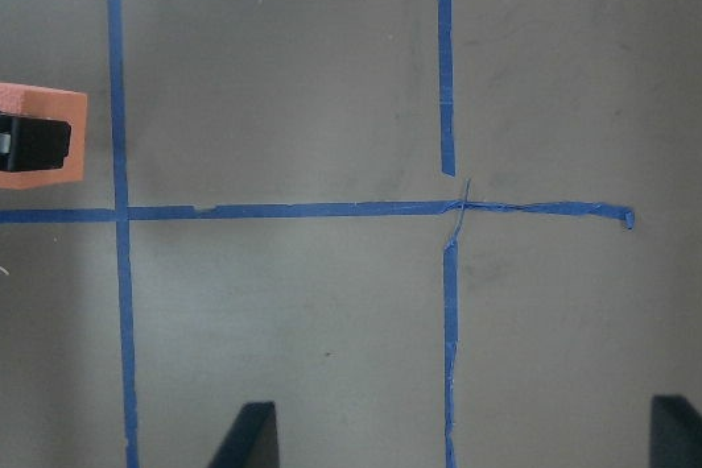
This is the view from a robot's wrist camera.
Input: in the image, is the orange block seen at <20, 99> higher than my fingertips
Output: Yes.
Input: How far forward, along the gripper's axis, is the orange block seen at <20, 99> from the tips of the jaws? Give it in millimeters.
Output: It's 210 mm.
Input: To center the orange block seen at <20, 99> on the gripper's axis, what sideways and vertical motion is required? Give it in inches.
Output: Move 9.8 in left and 3.6 in up.
